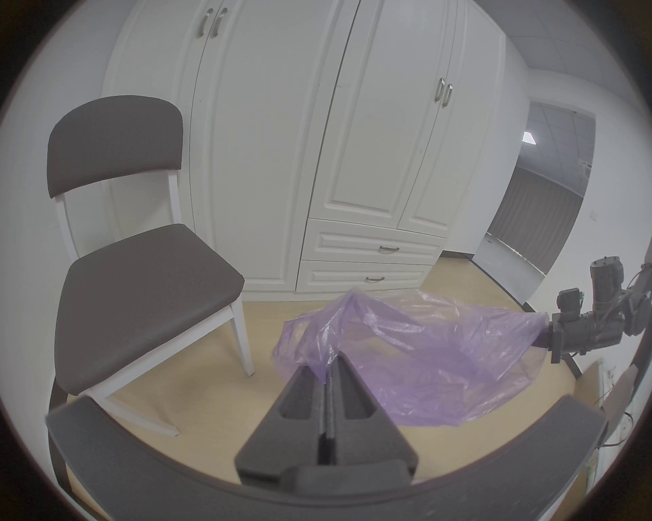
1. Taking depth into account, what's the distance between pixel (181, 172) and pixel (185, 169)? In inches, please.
That's roughly 0.7 in.
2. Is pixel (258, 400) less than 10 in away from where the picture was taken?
Nope.
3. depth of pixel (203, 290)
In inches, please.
That's 10.3 in.
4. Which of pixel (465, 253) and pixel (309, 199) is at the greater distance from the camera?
My answer is pixel (465, 253).
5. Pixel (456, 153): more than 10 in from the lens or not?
Yep.
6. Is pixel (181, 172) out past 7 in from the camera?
Yep.
